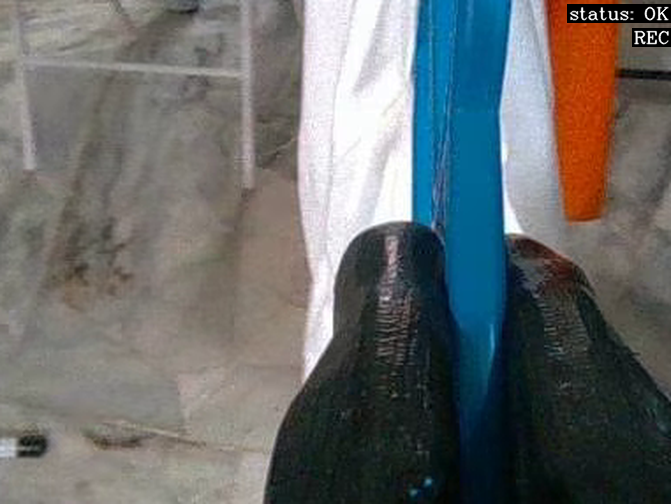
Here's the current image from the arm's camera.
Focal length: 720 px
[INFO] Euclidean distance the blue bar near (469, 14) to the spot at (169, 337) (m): 0.95
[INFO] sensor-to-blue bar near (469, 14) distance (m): 0.08
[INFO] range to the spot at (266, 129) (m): 1.25
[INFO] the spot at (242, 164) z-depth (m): 1.16
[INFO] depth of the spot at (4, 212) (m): 1.18
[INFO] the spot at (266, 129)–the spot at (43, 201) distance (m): 0.38
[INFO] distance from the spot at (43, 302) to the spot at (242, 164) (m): 0.35
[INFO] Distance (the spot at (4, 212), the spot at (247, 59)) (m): 0.46
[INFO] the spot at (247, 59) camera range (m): 1.11
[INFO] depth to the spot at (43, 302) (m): 1.05
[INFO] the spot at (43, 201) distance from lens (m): 1.18
